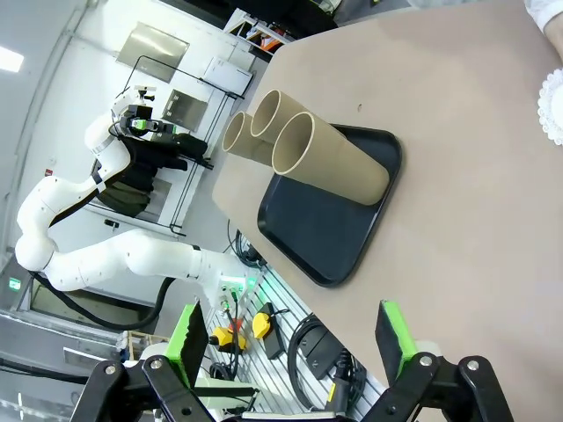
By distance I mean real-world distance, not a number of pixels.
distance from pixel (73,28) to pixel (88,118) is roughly 121.2 centimetres
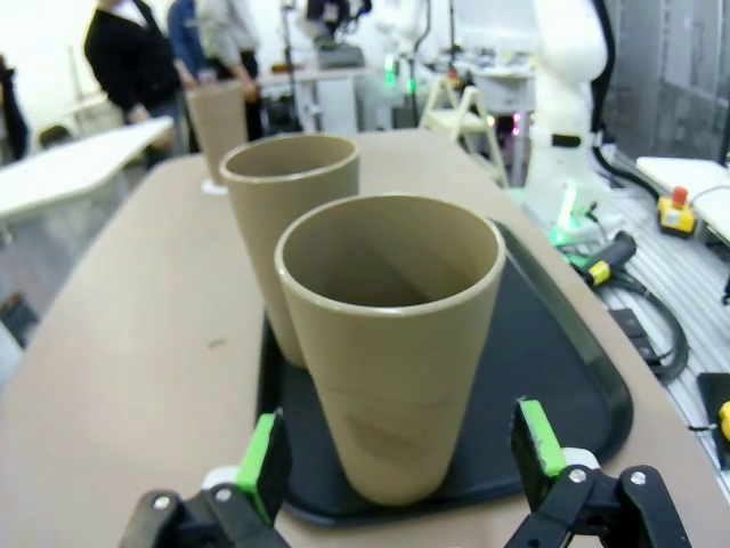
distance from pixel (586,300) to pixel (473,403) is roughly 17.1 centimetres
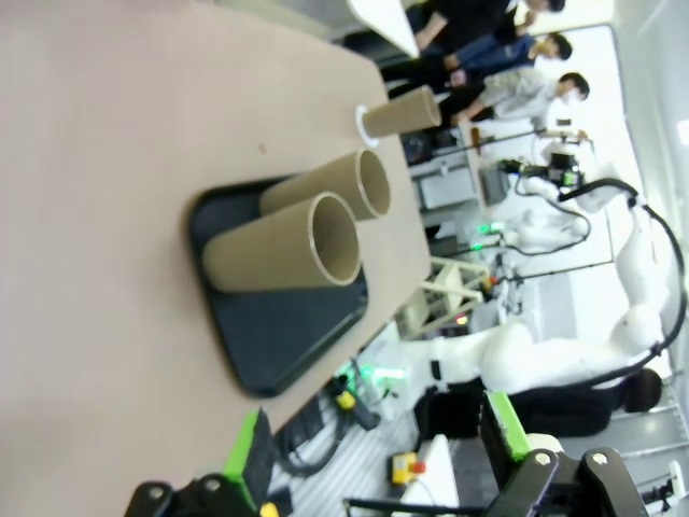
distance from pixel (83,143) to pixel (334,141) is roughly 48.0 centimetres
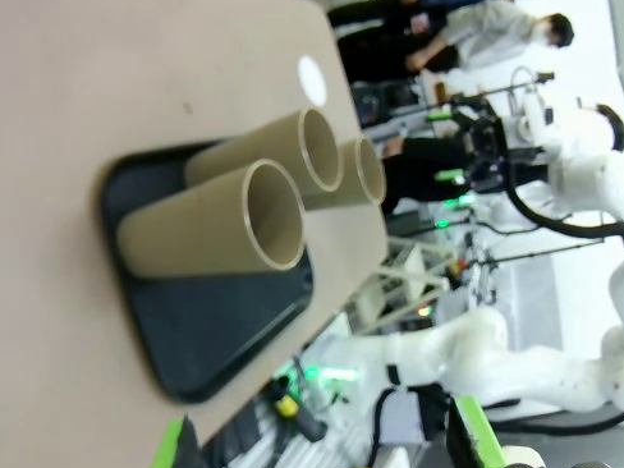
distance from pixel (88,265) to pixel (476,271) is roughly 256.1 centimetres
